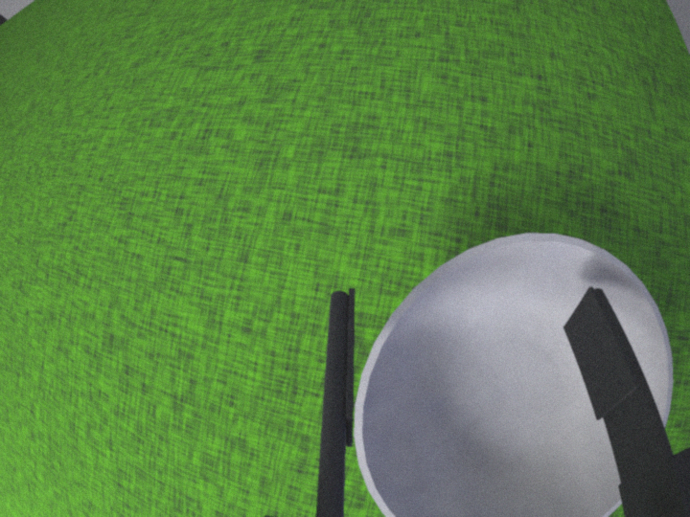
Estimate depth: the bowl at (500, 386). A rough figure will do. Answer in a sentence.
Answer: It's 15 centimeters away.
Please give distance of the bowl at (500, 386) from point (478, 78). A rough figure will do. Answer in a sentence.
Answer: They're about 17 centimeters apart.
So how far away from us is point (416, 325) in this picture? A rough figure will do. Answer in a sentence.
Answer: That's 14 centimeters.
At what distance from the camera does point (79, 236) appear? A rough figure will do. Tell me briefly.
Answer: Roughly 21 centimeters.
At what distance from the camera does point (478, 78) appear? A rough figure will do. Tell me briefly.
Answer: About 18 centimeters.
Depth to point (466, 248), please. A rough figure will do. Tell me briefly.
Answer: Around 16 centimeters.
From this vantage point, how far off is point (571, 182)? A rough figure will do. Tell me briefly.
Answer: About 16 centimeters.
